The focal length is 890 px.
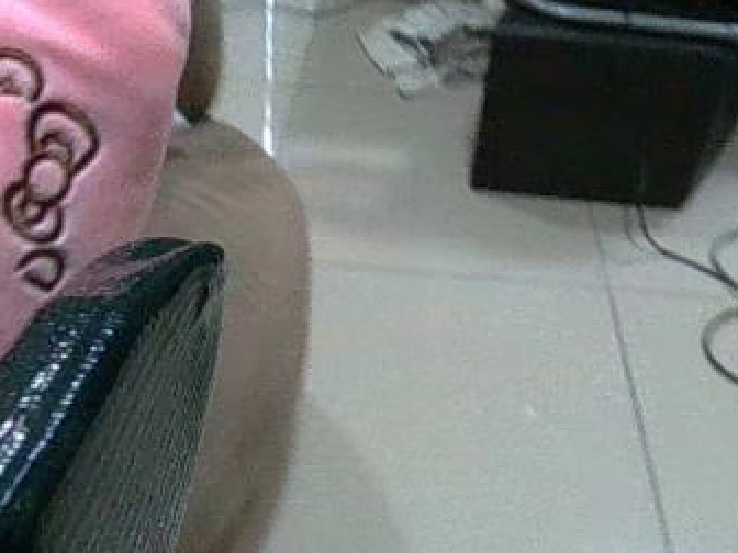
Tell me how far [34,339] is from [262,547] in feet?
3.17

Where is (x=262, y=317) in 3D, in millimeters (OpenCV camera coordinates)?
(-89, 33, 771)

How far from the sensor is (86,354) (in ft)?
0.24

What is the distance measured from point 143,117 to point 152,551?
0.646ft

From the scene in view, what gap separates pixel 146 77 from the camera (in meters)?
0.26

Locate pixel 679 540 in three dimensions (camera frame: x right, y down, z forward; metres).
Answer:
(0.351, 0.298, 1.015)

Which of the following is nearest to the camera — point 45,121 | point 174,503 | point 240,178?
point 174,503

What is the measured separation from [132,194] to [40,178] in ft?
0.10

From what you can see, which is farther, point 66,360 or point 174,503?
point 174,503

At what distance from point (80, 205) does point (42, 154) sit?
1.7cm

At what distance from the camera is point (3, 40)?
0.774ft

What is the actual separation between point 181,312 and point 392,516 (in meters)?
0.98

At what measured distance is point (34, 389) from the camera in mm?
69

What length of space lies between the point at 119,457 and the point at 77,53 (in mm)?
198

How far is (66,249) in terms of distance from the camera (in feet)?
0.84

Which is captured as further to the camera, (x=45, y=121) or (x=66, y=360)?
(x=45, y=121)

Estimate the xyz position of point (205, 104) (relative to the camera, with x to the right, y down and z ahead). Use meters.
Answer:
(-0.177, -0.187, 0.974)

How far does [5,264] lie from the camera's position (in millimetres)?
243

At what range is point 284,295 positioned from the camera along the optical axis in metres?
0.81

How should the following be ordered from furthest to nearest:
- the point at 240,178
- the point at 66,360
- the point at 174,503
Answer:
the point at 240,178 → the point at 174,503 → the point at 66,360

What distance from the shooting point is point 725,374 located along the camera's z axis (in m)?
1.20

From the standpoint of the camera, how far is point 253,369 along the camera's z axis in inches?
29.36
